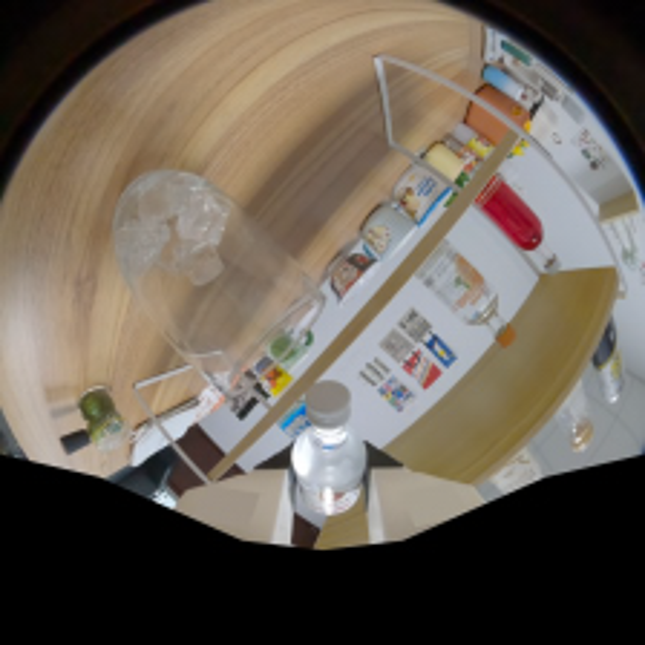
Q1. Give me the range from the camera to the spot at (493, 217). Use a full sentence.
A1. The spot at (493, 217) appears at a camera distance of 15.7 cm.

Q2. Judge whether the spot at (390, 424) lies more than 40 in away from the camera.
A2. yes

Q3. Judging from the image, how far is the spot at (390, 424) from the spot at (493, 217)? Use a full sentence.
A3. The vector from the spot at (390, 424) to the spot at (493, 217) has a length of 217.0 cm.

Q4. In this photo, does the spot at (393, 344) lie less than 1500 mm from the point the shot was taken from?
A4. no

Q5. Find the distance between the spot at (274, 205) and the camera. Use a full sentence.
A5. The camera is separated from the spot at (274, 205) by 25.1 cm.

